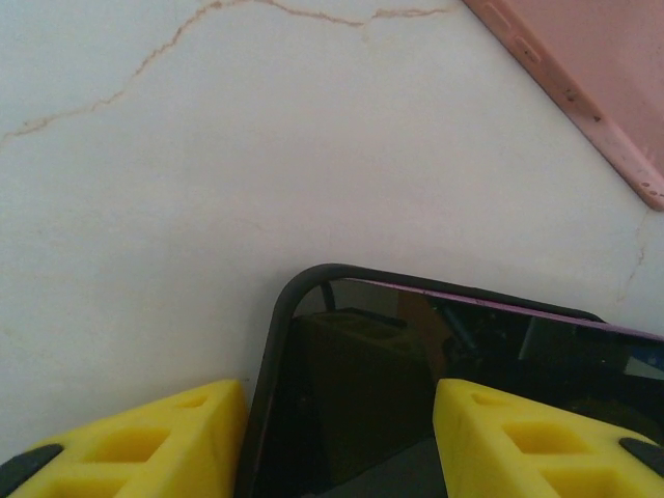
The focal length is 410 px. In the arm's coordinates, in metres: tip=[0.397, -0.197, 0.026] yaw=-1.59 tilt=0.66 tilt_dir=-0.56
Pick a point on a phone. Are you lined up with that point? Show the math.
Phone: pixel (363, 341)
Spot straight below the gripper: (339, 400)
Error right in the image ~ 0.006 m
Error up in the image ~ 0.013 m
Image right, in the arm's axes = (cos(yaw), sin(yaw)) = (cos(-1.59), sin(-1.59)) = (-0.019, -1.000)
Image up, in the arm's axes = (-sin(yaw), cos(yaw)) = (1.000, -0.019)
Move = error right * image right + error up * image up = 0.006 * (-0.019, -1.000) + 0.013 * (1.000, -0.019) = (0.013, -0.006) m
Goal = tip + move = (0.397, -0.197) + (0.013, -0.006) = (0.410, -0.203) m
Distance to move = sqrt(0.013**2 + (-0.006)**2) = 0.014 m
Lined up (within 0.02 m)? 0.014 < 0.02, so yes
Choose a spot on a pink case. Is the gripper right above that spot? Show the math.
Pink case: pixel (593, 52)
Spot straight below the gripper: (339, 400)
Error right in the image ~ 0.096 m
Error up in the image ~ 0.106 m
Image right, in the arm's axes = (cos(yaw), sin(yaw)) = (cos(-1.59), sin(-1.59)) = (-0.019, -1.000)
Image up, in the arm's axes = (-sin(yaw), cos(yaw)) = (1.000, -0.019)
Move = error right * image right + error up * image up = 0.096 * (-0.019, -1.000) + 0.106 * (1.000, -0.019) = (0.104, -0.098) m
Goal = tip + move = (0.397, -0.197) + (0.104, -0.098) = (0.501, -0.295) m
Distance to move = sqrt(0.104**2 + (-0.098)**2) = 0.143 m
Lined up (within 0.02 m)? 0.143 >= 0.02, so no
